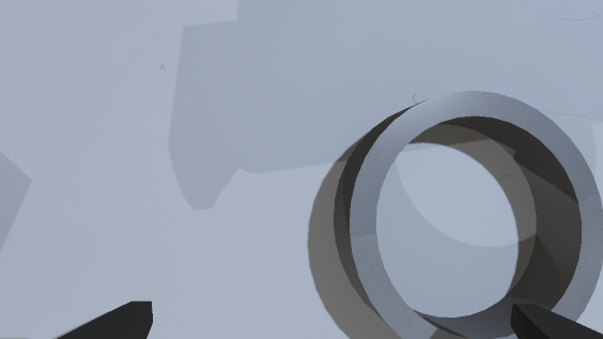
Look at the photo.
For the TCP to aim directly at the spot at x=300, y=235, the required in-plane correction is 0.008 meters left and 0.004 meters up.
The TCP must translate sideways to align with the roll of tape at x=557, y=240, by 0.089 meters right.
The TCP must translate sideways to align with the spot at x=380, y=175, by 0.018 meters right.
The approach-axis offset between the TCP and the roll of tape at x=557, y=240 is 0.041 meters.
